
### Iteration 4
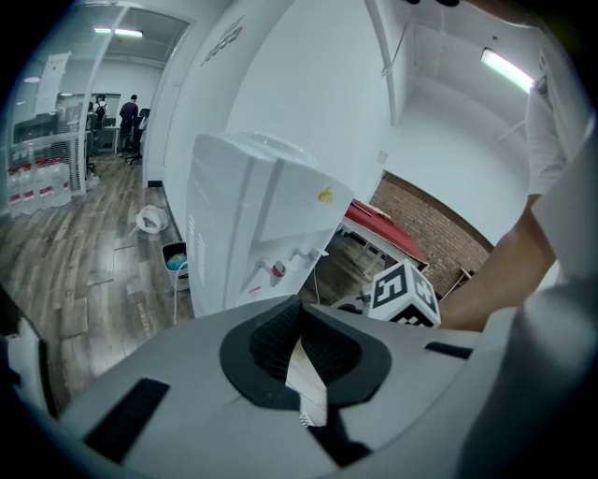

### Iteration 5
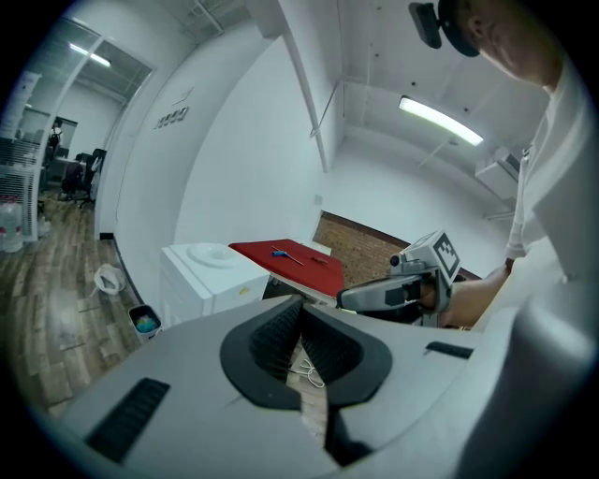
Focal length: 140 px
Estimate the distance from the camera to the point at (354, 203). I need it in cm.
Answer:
Around 262.8 centimeters.
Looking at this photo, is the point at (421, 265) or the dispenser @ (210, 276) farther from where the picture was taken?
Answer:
That's the dispenser @ (210, 276).
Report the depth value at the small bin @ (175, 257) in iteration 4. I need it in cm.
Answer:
65.3 centimeters.
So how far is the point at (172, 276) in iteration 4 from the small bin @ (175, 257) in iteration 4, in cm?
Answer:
I get 11.3 centimeters.
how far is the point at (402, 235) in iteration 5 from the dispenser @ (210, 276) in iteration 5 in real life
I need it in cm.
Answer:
Roughly 306.1 centimeters in a straight line.
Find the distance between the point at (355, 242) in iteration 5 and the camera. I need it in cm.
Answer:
Somewhere near 279.1 centimeters.
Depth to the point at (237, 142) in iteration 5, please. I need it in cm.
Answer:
The depth is 63.6 centimeters.
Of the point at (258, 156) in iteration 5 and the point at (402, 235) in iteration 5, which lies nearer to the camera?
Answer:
The point at (258, 156) in iteration 5 is nearer.
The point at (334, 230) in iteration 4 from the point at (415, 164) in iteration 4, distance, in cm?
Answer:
Looks like 256.7 centimeters.
